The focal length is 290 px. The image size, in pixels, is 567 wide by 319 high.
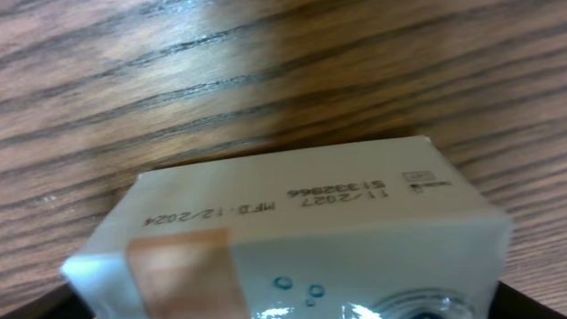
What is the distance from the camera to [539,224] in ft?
0.303

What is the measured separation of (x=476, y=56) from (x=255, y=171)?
0.195 feet

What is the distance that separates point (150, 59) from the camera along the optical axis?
0.225 ft

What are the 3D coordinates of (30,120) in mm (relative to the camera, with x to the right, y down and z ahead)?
(-66, -10, 75)

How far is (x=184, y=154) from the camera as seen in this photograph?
0.080 m

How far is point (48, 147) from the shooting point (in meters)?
0.078

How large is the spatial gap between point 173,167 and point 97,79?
0.093 ft

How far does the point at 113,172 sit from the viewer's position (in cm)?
8.2

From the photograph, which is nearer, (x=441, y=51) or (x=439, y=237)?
(x=439, y=237)

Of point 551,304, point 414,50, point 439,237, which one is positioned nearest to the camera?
point 439,237

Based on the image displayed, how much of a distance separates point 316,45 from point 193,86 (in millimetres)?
31

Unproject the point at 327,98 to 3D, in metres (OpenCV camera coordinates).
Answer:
(0.011, -0.015, 0.073)

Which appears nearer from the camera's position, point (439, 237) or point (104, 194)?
point (439, 237)

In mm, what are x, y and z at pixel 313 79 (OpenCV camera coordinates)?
(7, -20, 71)

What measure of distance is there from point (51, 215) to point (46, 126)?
0.098ft

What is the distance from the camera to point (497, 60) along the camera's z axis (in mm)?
70

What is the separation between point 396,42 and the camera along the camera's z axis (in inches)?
2.66

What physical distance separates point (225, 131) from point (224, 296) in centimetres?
4.0

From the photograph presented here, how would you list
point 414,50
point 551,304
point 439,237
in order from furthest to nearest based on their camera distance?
point 551,304 > point 414,50 > point 439,237

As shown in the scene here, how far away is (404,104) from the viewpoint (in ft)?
0.244

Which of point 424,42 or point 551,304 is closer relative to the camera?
point 424,42

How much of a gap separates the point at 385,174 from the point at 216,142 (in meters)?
0.044

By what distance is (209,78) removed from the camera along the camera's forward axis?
2.78 inches
